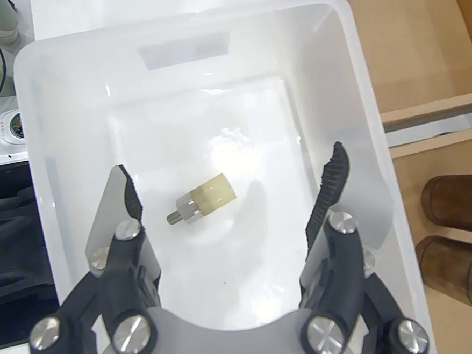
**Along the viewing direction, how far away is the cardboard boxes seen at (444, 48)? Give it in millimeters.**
Approximately 268 millimeters.

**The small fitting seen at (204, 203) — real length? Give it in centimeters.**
Approximately 6.3 centimeters.

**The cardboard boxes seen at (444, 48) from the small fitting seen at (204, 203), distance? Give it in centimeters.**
Approximately 30.3 centimeters.

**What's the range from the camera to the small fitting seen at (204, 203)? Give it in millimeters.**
Approximately 211 millimeters.

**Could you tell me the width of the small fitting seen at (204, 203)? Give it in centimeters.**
Approximately 2.4 centimeters.

